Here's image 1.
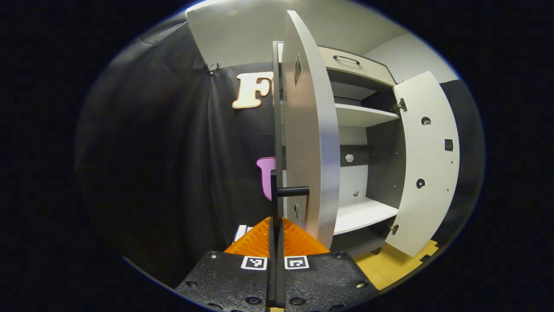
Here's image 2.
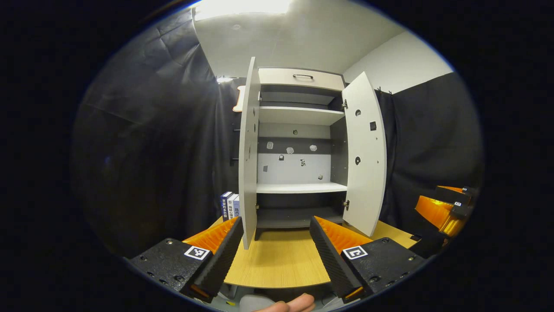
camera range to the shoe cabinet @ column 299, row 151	0.814 m
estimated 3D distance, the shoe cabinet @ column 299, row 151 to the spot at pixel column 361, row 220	0.544 m
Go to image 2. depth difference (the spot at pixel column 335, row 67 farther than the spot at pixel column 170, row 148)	0.864 m
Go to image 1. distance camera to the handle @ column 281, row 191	0.127 m
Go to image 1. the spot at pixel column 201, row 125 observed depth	0.627 m
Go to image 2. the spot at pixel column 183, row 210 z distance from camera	0.735 m
